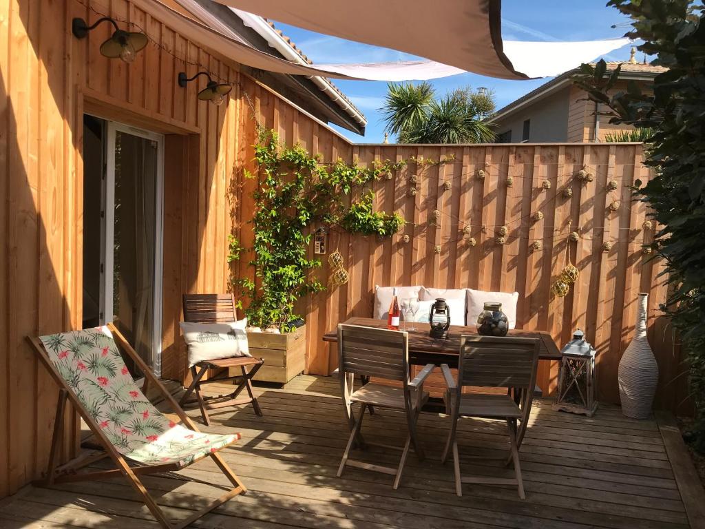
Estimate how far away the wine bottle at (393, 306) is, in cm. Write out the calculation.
Endpoints: (395, 287), (392, 329)
True size ≈ 33.5 cm
Size in pixels = √((395 - 392)² + (329 - 287)²) = 42 px
Focal length ≈ 590 px
Distance from the camera = focal length × true size / size in pixels = 590 × 33.5 / 42 = 470.6 cm
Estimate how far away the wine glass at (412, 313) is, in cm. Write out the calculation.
Endpoints: (412, 299), (409, 330)
True size ≈ 30.3 cm
Size in pixels = √((412 - 409)² + (330 - 299)²) = 31 px
Distance from the camera = focal length × true size / size in pixels = 590 × 30.3 / 31 = 576.7 cm
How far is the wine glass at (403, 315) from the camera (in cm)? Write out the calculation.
Endpoints: (404, 299), (403, 330)
True size ≈ 29.4 cm
Size in pixels = √((404 - 403)² + (330 - 299)²) = 31 px
Distance from the camera = focal length × true size / size in pixels = 590 × 29.4 / 31 = 559.5 cm
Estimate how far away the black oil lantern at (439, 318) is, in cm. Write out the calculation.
Endpoints: (439, 298), (439, 338)
True size ≈ 31.1 cm
Size in pixels = 338 - 298 = 40 px
Distance from the camera = focal length × true size / size in pixels = 590 × 31.1 / 40 = 458.7 cm
